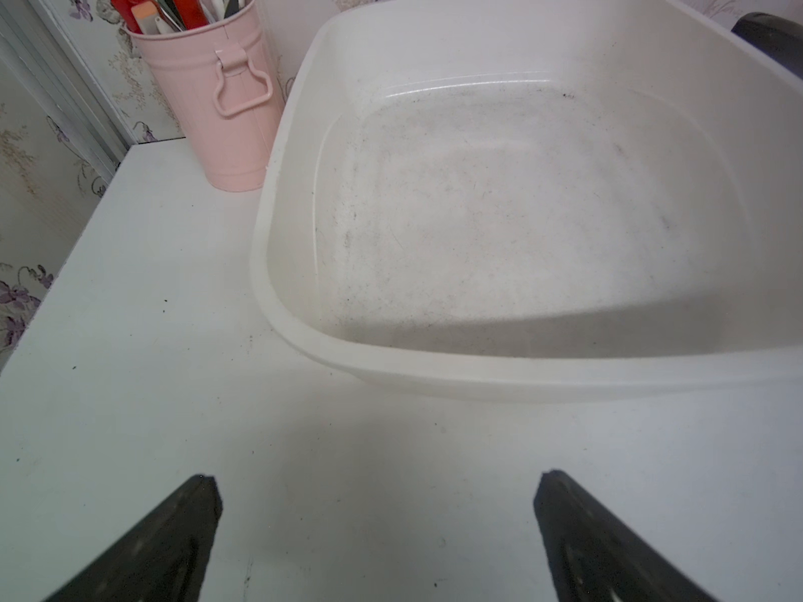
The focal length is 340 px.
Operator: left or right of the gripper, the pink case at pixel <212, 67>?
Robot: left
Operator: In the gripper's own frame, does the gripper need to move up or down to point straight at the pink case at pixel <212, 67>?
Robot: up
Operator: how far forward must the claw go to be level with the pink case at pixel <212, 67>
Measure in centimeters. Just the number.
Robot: 21.6
